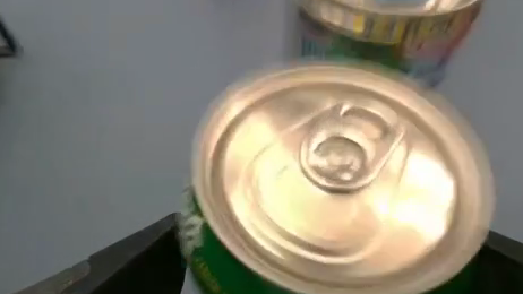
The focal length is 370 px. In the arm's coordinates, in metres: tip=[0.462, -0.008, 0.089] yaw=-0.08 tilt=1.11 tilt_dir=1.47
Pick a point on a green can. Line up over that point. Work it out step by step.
Green can: pixel (340, 232)
Going straight down, the gripper lands at: (308, 230)
Offset right in the picture ≈ 0.000 m
Offset up in the picture ≈ -0.024 m
Picture right, in the arm's axes = (cos(yaw), sin(yaw)) = (cos(-0.08), sin(-0.08)) = (0.997, -0.080)
Picture up, in the arm's axes = (-sin(yaw), cos(yaw)) = (0.080, 0.997)
Move = offset right · picture right + offset up · picture up = 0.000 · (0.997, -0.080) + (-0.024) · (0.080, 0.997) = (-0.002, -0.024) m
New position = tip + move = (0.462, -0.008) + (-0.002, -0.024) = (0.460, -0.032) m
Length of the move = √((-0.002)² + (-0.024)²) = 0.024 m
Lined up before the move (within 0.02 m)? 0.024 ≥ 0.02, so no
